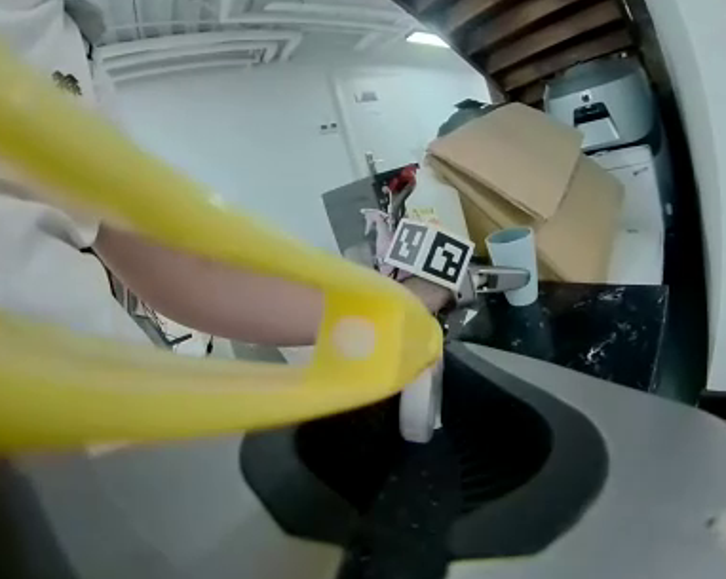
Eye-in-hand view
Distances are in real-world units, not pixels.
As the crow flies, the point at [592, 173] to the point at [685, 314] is 0.68 meters.
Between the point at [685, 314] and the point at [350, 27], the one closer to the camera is the point at [685, 314].
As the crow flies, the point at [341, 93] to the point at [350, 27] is 0.70 meters.
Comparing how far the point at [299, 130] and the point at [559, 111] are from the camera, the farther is the point at [299, 130].
